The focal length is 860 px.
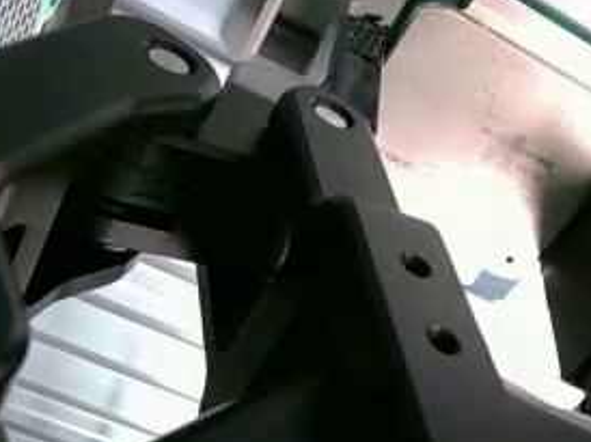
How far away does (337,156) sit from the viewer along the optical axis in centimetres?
10.8

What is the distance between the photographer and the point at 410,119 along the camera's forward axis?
144 mm

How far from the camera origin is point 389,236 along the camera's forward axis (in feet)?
0.30

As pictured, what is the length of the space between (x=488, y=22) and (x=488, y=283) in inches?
1.98

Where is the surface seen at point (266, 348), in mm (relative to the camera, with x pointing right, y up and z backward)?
(-3, -15, -103)

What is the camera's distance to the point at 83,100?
9.8 cm

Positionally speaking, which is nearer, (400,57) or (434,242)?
(434,242)

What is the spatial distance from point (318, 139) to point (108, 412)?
0.43 m

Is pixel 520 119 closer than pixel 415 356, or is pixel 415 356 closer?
pixel 415 356

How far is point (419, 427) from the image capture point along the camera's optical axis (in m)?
0.07

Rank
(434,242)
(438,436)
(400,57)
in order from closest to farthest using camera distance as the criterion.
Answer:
1. (438,436)
2. (434,242)
3. (400,57)

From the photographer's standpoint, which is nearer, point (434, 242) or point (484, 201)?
point (434, 242)

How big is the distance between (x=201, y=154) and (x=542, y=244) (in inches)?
2.91

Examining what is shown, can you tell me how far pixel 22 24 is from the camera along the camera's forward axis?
1.018ft

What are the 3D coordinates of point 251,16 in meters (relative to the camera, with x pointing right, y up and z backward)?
(-0.017, 0.085, -0.372)

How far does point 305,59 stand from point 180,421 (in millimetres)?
254

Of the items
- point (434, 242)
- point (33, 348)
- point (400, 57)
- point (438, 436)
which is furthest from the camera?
point (33, 348)

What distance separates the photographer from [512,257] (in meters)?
0.16

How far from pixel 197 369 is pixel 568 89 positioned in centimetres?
37.8

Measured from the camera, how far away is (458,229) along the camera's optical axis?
154 millimetres

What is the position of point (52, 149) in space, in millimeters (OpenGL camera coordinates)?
(-24, 7, -91)

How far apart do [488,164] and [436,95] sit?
0.02 meters

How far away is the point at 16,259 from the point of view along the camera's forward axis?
0.310 feet
